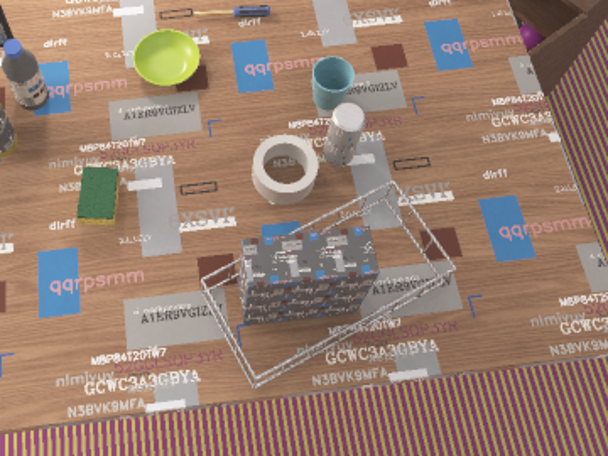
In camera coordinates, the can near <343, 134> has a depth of 1.23 meters.
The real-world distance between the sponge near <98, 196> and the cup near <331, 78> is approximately 0.46 meters.
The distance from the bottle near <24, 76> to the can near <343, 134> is 0.54 meters.
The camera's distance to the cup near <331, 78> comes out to 1.37 meters.
